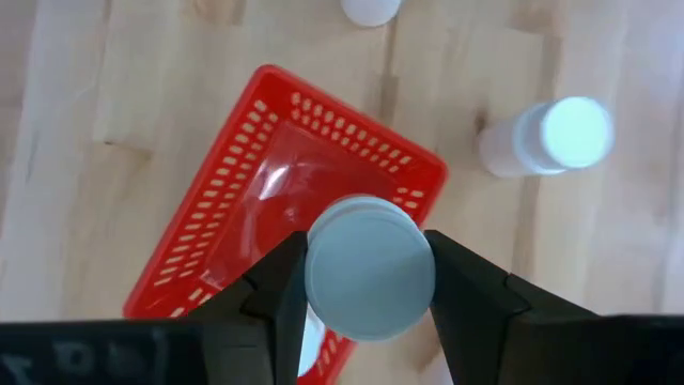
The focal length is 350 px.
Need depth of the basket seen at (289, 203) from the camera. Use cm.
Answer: 23.3
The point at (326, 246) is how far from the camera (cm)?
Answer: 9.0
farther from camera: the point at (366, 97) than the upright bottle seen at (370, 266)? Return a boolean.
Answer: true
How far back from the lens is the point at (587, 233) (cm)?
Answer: 24.3
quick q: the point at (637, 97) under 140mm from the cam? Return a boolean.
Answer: false
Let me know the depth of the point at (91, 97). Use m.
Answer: 0.230
